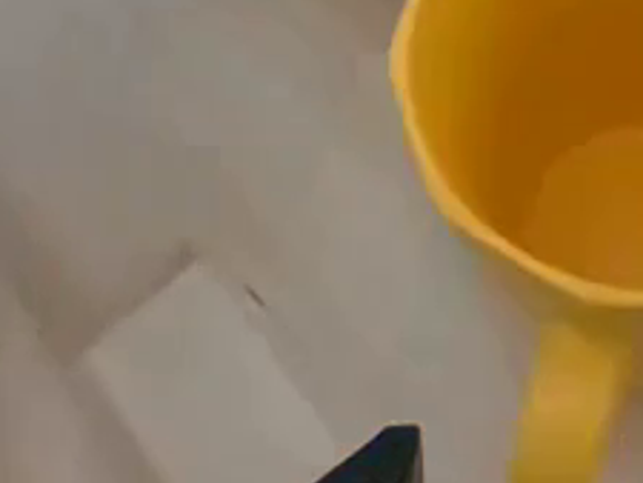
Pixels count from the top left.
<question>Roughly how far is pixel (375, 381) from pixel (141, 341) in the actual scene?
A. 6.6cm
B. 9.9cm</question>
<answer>A</answer>
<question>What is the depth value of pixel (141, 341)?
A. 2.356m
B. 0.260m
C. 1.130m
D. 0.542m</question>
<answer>B</answer>
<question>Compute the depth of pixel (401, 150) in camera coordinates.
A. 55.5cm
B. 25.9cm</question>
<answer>B</answer>
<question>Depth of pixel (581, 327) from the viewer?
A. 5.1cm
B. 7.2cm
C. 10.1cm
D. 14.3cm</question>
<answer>D</answer>
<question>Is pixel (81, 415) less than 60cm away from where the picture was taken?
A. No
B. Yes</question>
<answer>B</answer>
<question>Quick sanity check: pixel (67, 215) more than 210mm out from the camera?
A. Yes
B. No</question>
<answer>A</answer>
